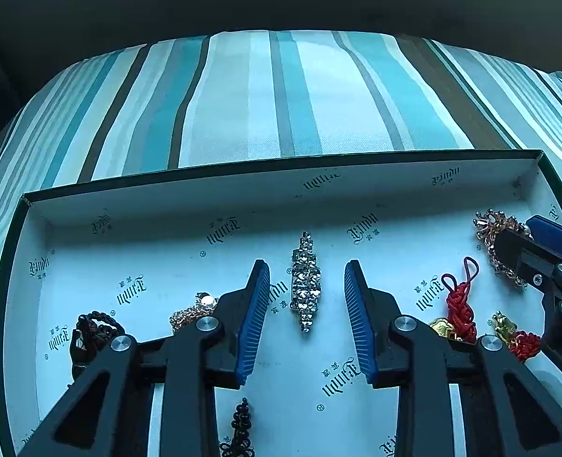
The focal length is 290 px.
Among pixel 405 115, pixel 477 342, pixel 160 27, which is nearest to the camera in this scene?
pixel 477 342

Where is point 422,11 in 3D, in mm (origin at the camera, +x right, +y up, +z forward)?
(285, 444, 415)

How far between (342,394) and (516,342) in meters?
0.09

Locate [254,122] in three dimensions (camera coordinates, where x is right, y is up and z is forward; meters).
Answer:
(-0.019, 0.071, 0.185)

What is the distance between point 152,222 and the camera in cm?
14.6

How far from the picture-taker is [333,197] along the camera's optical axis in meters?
0.14

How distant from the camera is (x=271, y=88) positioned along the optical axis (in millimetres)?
204

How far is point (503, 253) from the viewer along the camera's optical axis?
0.11 meters

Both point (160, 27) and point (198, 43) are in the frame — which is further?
point (160, 27)

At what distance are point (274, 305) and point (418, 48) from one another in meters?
0.33

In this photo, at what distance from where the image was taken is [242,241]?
144 millimetres

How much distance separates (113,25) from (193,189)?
56.1 centimetres

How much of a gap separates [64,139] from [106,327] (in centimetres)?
21.4

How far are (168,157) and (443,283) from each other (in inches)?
7.15

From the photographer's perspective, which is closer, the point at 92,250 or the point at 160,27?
the point at 92,250

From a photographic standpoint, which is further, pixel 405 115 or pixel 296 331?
pixel 405 115

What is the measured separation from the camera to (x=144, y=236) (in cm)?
14.7

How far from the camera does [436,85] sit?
0.23m

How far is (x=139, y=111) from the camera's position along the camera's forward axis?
0.22 metres

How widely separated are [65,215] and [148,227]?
0.189ft

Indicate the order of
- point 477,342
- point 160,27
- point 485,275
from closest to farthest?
point 477,342, point 485,275, point 160,27

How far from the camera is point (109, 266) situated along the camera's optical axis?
0.457 feet

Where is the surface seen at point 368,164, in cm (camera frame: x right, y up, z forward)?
(4.1, 3.0, 12.9)
